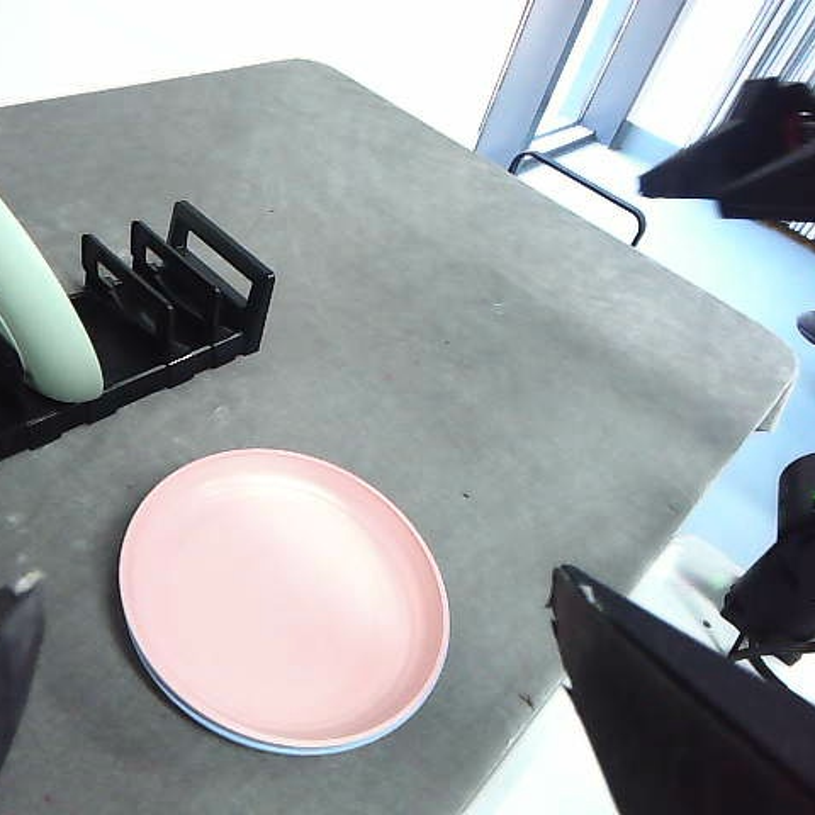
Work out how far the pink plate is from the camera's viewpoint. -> Approximately 481 mm
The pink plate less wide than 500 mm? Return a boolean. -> True
